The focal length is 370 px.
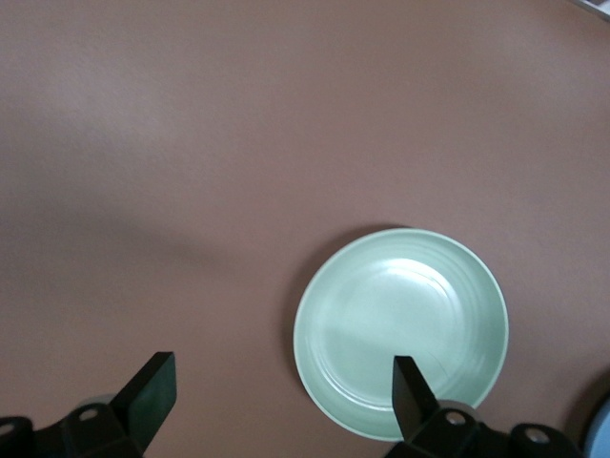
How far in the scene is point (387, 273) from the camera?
1.130ft

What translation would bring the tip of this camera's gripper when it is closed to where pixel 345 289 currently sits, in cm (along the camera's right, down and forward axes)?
(4.5, -1.0, 17.7)

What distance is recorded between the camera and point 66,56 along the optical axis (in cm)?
31.6

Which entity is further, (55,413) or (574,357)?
(574,357)

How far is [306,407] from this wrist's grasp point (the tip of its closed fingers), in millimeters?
223

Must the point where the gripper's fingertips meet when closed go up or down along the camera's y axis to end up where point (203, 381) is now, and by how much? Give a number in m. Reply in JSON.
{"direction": "down", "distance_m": 0.079}

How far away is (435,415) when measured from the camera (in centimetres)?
10.7

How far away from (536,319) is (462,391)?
0.344 feet

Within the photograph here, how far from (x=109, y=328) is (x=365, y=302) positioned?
9.41 inches

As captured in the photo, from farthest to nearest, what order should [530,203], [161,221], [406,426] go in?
[530,203], [161,221], [406,426]

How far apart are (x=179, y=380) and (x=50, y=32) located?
0.33 meters

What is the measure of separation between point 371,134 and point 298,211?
3.83 inches

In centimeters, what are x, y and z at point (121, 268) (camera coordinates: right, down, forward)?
(-17.0, 3.2, 33.5)

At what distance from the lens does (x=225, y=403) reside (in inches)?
13.91

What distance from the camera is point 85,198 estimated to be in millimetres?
327

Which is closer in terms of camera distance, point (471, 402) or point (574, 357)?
point (471, 402)

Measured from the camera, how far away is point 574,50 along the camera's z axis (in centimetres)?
34.5

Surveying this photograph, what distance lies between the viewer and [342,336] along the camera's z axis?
13.66 inches

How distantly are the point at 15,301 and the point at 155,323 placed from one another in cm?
12.6

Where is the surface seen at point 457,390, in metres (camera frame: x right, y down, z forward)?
(0.143, 0.151, 0.352)

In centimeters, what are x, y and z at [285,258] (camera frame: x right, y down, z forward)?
(-2.1, 2.3, 34.5)

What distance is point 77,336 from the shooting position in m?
0.34

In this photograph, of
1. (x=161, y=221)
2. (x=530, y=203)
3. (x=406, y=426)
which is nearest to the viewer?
(x=406, y=426)

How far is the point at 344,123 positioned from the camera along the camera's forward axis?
0.34 metres

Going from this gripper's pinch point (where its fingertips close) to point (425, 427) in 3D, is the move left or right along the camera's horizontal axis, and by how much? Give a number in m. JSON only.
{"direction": "right", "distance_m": 0.043}

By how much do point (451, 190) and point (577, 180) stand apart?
127mm
